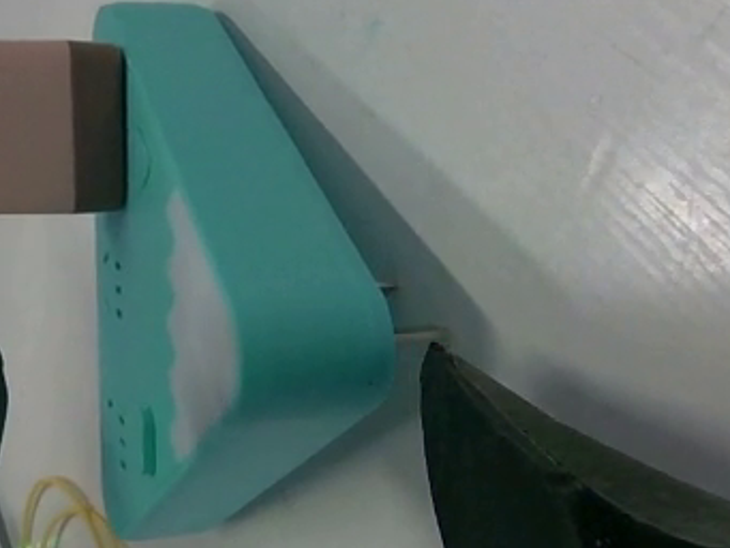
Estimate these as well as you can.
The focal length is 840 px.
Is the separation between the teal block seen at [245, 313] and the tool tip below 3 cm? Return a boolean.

True

